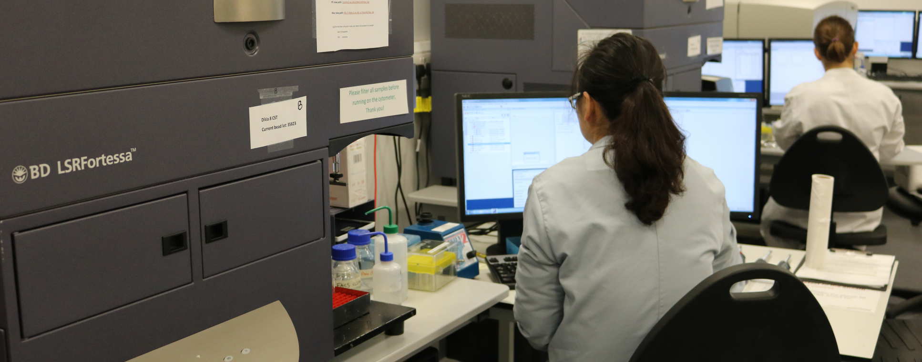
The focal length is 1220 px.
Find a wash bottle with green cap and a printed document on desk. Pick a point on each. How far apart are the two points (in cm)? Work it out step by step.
Wash bottle with green cap: at (393, 247), depth ≈ 285.1 cm
Printed document on desk: at (852, 270), depth ≈ 307.7 cm
Difference in the image plane ≈ 114.8 cm
Depth difference = 307.7 − 285.1 = 22.6 cm
Distance = √(difference in the image plane² + depth difference²) = √(114.8² + 22.6²) = 117.0 cm
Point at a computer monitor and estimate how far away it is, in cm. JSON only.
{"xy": [558, 136], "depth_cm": 318.9}
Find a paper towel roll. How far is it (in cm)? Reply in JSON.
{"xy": [819, 220], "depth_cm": 307.2}
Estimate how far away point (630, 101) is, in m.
2.45
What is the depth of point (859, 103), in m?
4.28
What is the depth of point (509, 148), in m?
3.17
